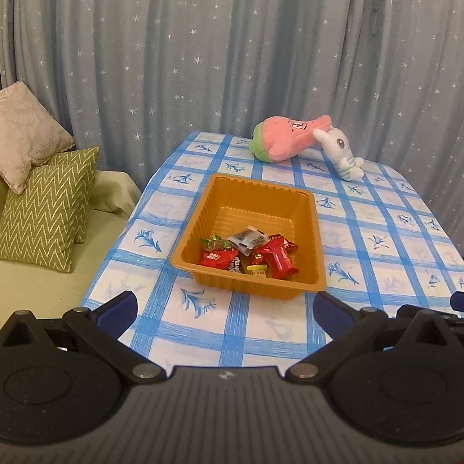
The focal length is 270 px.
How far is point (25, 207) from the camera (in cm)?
75.0
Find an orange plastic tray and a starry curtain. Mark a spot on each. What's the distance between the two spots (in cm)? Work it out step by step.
Orange plastic tray: at (261, 194), depth ≈ 54.5 cm
Starry curtain: at (233, 64), depth ≈ 81.6 cm
Difference across the image ≈ 50.3 cm
Depth difference = 81.6 - 54.5 = 27.1 cm
Straight-line distance = √(difference across the image² + depth difference²) = √(50.3² + 27.1²) = 57.1 cm
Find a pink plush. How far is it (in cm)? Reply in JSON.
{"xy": [286, 142], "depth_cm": 69.0}
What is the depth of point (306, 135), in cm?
69.8
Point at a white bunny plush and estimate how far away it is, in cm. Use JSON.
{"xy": [340, 153], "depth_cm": 67.4}
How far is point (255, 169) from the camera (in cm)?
72.1
